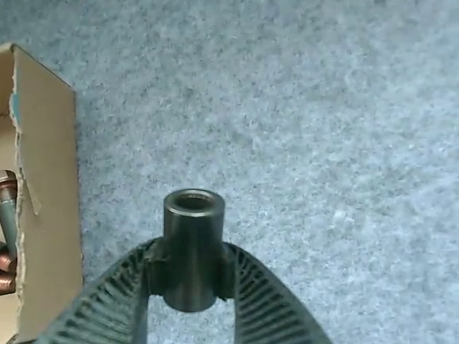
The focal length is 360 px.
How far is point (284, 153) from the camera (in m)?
0.187
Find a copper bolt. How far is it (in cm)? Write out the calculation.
Location: (1, 181)
Endpoints: (1, 170), (1, 200)
Size in the image = 200 - 170 = 30 px
Real size ≈ 1.8 cm
Depth = focal length × real size / size in the image = 360 × 1.8 / 30 = 21.6 cm
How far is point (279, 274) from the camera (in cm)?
17.3
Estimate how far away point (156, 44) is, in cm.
22.9
